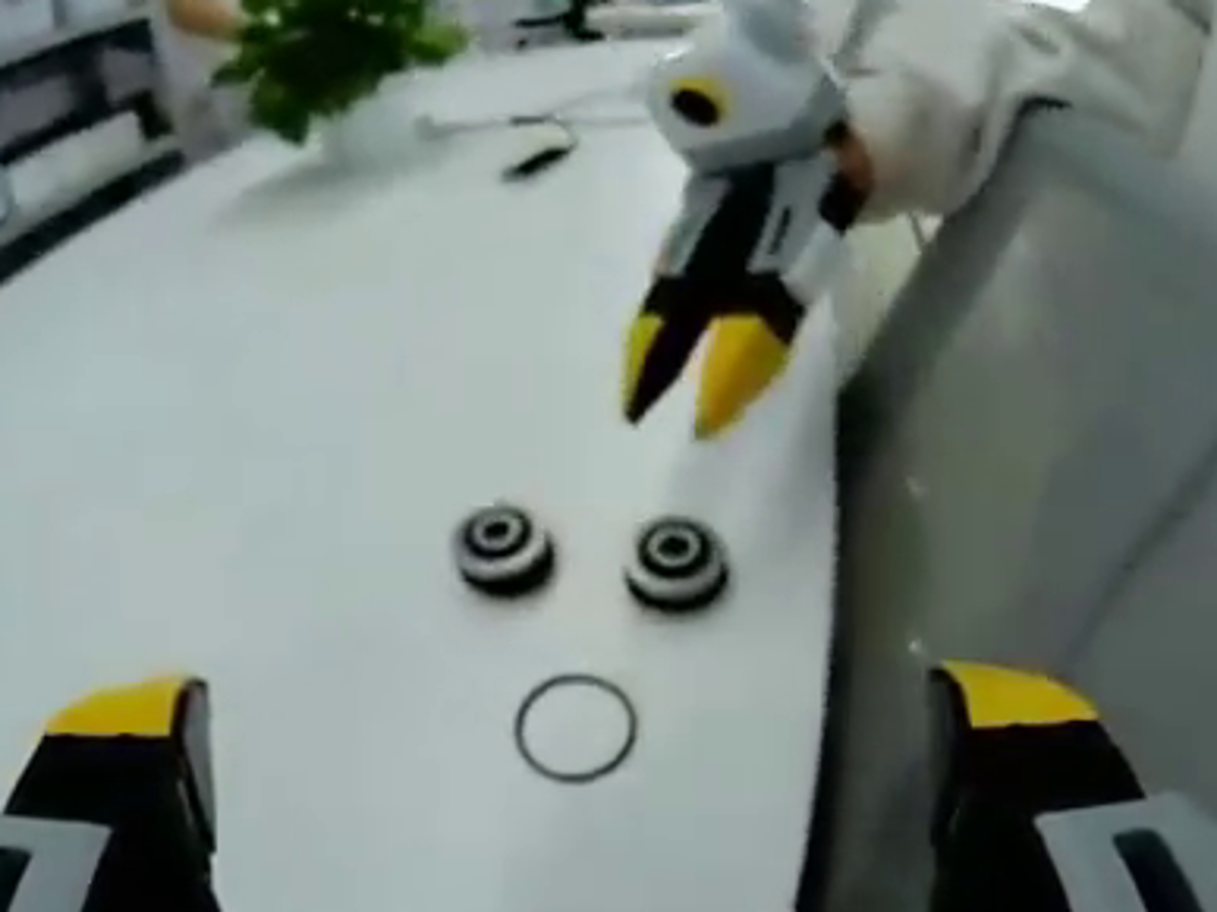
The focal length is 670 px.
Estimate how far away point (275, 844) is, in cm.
18.1
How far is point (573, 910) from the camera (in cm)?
16.0
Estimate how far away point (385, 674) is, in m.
0.245
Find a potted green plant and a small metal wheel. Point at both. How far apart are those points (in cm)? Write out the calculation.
Potted green plant: pixel (325, 42), depth ≈ 73.9 cm
Small metal wheel: pixel (680, 558), depth ≈ 25.9 cm
Gap in the image plane ≈ 60.7 cm
Depth gap = 73.9 − 25.9 = 48.0 cm
Straight-line distance = √(gap in the image plane² + depth gap²) = √(60.7² + 48.0²) = 77.4 cm
